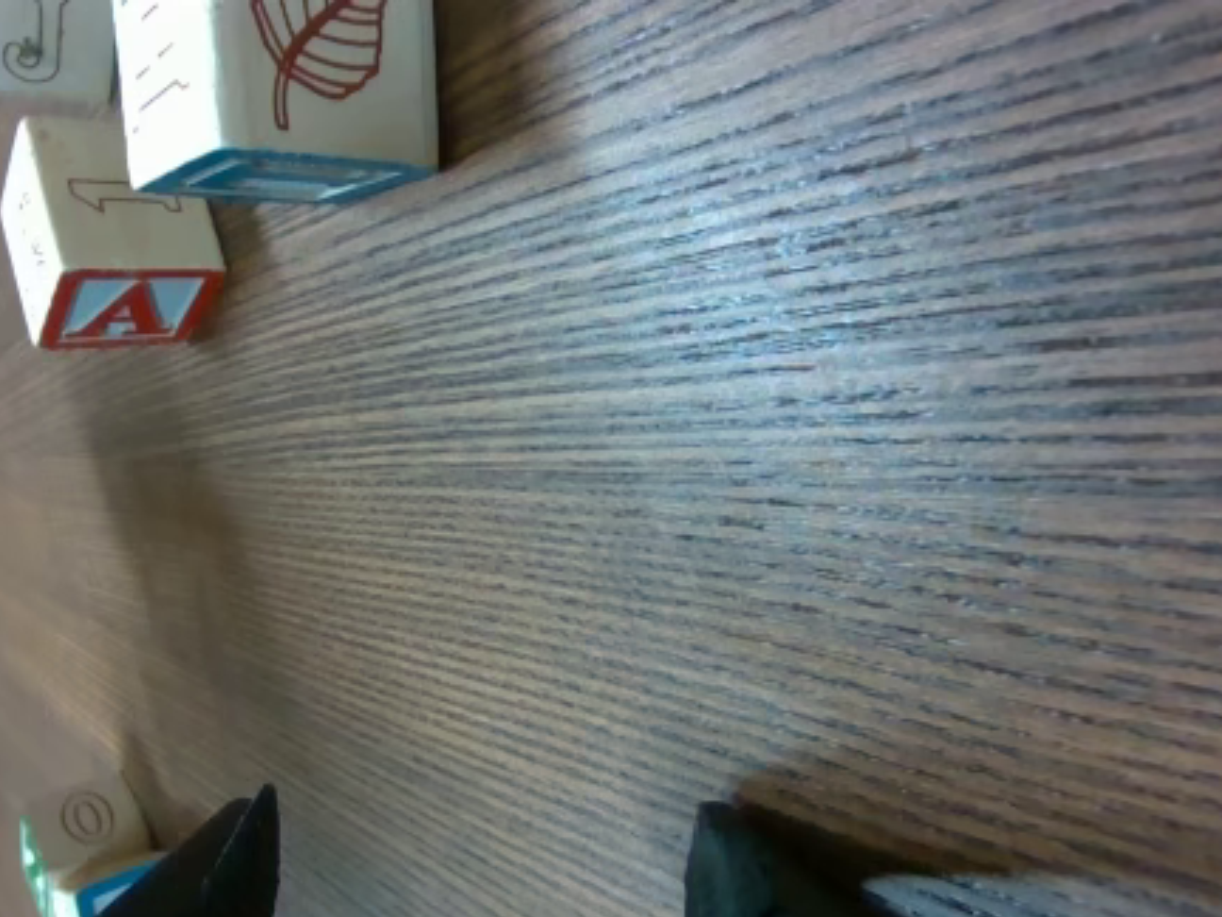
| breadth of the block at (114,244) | 0.038 meters |
